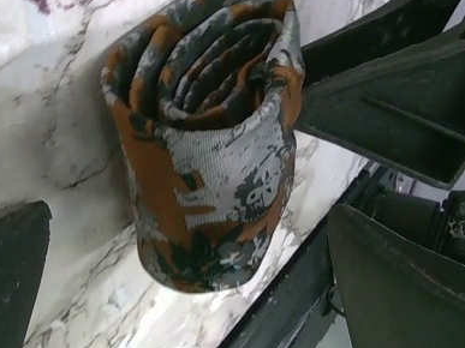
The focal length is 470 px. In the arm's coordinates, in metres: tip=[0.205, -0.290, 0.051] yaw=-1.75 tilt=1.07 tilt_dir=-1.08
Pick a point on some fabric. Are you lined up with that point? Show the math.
Fabric: at (202, 82)
Where the gripper would land if lowered vertically: (186, 214)
Error right in the picture: about 0.035 m
Error up in the picture: about 0.036 m
Picture right, in the arm's axes = (cos(yaw), sin(yaw)) = (cos(-1.75), sin(-1.75)) = (-0.178, -0.984)
Picture up, in the arm's axes = (-sin(yaw), cos(yaw)) = (0.984, -0.178)
Move = error right * picture right + error up * picture up = 0.035 * (-0.178, -0.984) + 0.036 * (0.984, -0.178) = (0.029, -0.041) m
New position = tip + move = (0.205, -0.290) + (0.029, -0.041) = (0.234, -0.331) m
Length of the move = sqrt(0.029^2 + (-0.041)^2) = 0.050 m
Lined up (within 0.02 m)? 0.050 >= 0.02, so no
